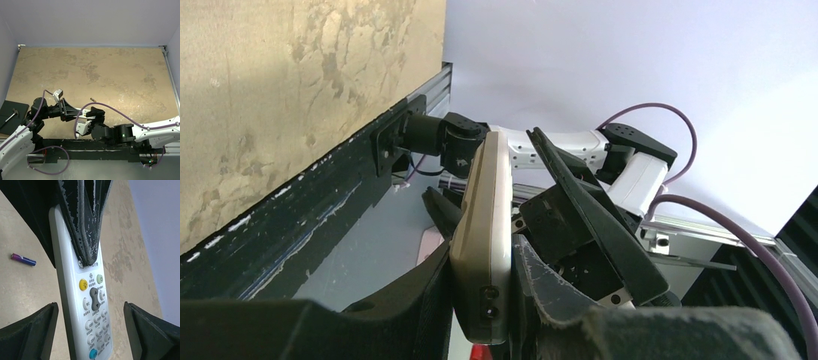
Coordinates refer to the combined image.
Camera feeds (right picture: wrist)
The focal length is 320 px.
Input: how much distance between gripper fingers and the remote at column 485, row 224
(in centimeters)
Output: The remote at column 485, row 224 is 4.3 cm away.
